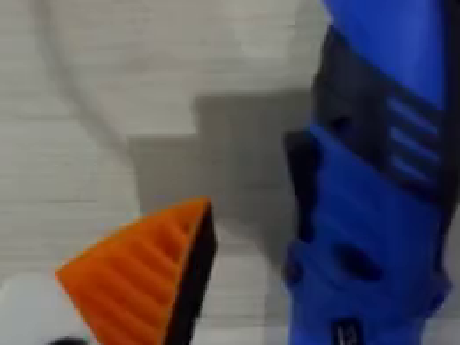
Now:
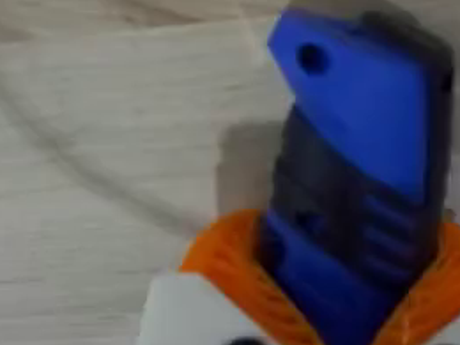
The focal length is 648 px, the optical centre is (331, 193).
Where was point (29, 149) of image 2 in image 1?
[102, 73]
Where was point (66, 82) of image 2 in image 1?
[144, 12]
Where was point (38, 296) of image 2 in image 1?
[91, 218]
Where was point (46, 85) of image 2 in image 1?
[126, 14]
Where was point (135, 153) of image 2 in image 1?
[198, 83]
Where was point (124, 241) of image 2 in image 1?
[178, 168]
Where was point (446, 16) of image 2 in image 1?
out of view
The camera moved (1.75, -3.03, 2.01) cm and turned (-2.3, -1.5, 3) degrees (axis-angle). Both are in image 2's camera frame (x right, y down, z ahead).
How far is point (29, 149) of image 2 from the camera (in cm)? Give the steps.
Same point in image 1: (102, 73)
Lens distortion: small
Corrected for the turn = (102, 73) rotated by (2.3, 1.5, -3) degrees = (113, 59)
Shift in y = 59 - 149 = -90 px
Pixels from centre = 59 - 193 = -134 px
Depth = (focal length · move down - pixels from centre · move ahead) / shift = (648 · (-3.03) - (-134) · 2.01) / (-90) = (-1963.44 - (-269.34)) / (-90) = -1694.1 / (-90) = 18.8 cm
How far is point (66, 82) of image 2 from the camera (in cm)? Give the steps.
Same point in image 1: (144, 12)
Lens distortion: small
Corrected for the turn = (144, 12) rotated by (2.3, 1.5, -3) degrees = (150, -5)
Shift in y = -5 - 82 = -87 px
Pixels from centre = -5 - 193 = -198 px
Depth = (focal length · move down - pixels from centre · move ahead) / shift = (648 · (-3.03) - (-198) · 2.01) / (-87) = (-1963.44 - (-397.98)) / (-87) = -1565.46 / (-87) = 18.0 cm
